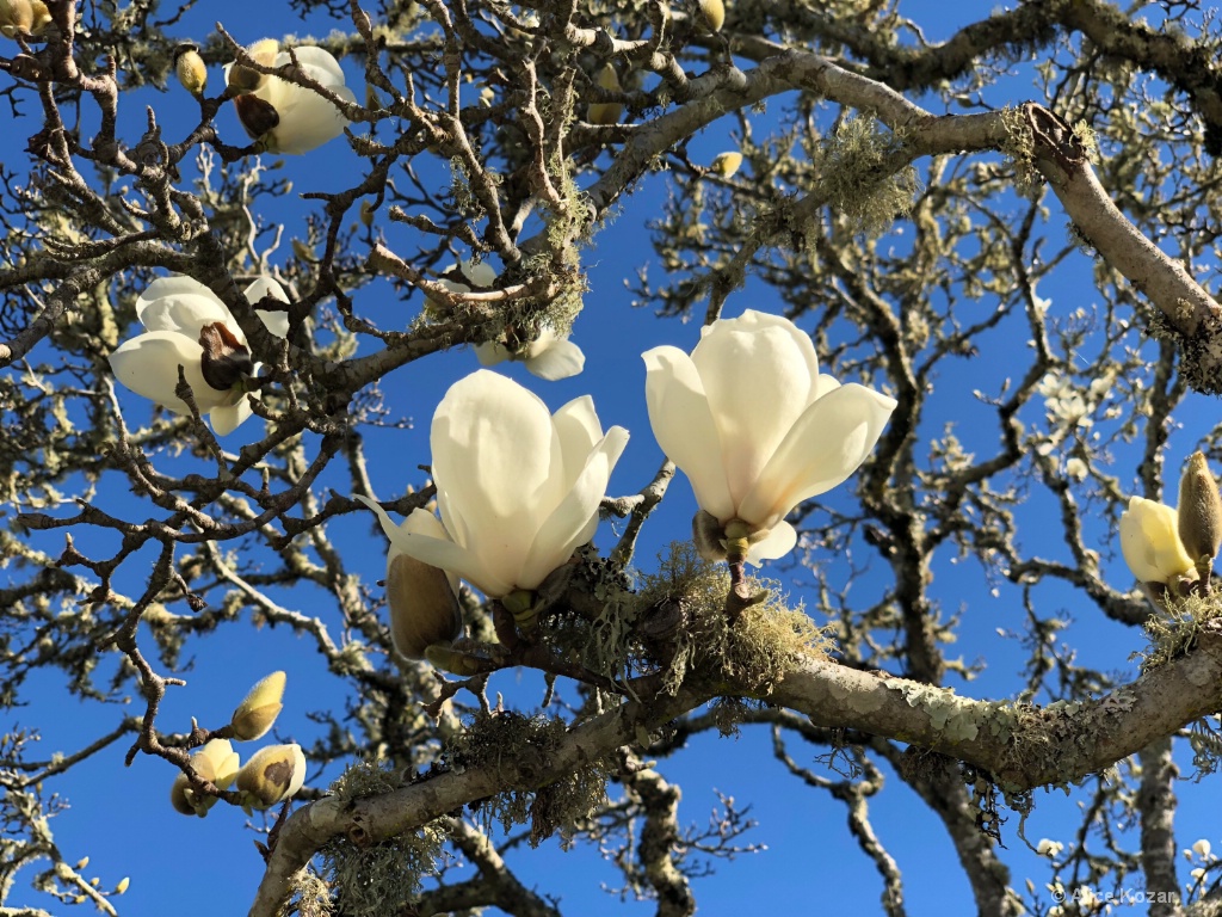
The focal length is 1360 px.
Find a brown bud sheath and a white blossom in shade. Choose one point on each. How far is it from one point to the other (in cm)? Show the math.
Brown bud sheath: pixel (420, 607), depth ≈ 53.8 cm
White blossom in shade: pixel (508, 485), depth ≈ 49.6 cm
Gap across the image ≈ 6.2 cm
Depth gap = 53.8 − 49.6 = 4.2 cm
Total distance = √(gap across the image² + depth gap²) = √(6.2² + 4.2²) = 7.5 cm
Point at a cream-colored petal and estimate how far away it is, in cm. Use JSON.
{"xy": [753, 391], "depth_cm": 50.2}
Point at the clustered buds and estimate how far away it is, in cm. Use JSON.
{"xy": [258, 770], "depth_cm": 67.9}
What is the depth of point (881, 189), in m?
0.863
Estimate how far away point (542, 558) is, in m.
0.506
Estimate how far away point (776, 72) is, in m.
0.901
